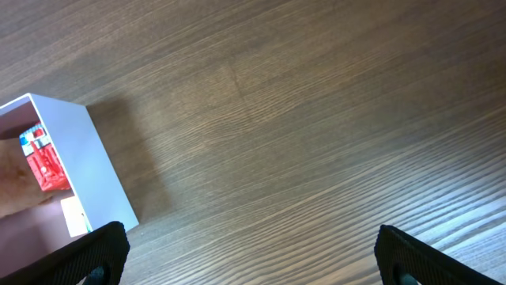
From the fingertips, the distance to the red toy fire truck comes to thirteen inches.
